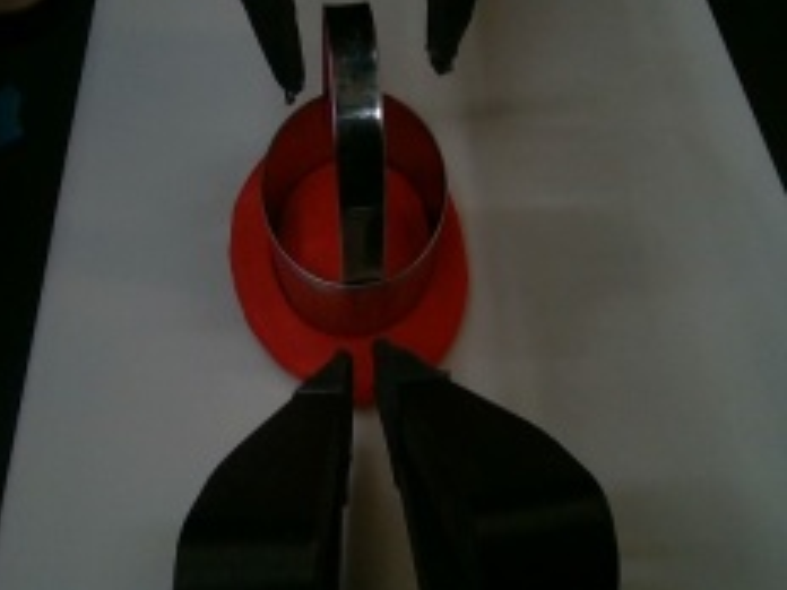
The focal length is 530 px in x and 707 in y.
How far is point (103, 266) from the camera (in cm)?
18.1
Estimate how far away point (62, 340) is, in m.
0.171
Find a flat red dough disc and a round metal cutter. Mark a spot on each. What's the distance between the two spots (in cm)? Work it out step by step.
Flat red dough disc: pixel (276, 289), depth ≈ 15.8 cm
Round metal cutter: pixel (354, 215), depth ≈ 12.4 cm
Offset in the image plane ≈ 2.7 cm
Depth offset = 15.8 - 12.4 = 3.4 cm
Total distance = √(offset in the image plane² + depth offset²) = √(2.7² + 3.4²) = 4.3 cm
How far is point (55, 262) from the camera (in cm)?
18.2
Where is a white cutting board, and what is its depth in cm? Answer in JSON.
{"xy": [598, 357], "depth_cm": 16.8}
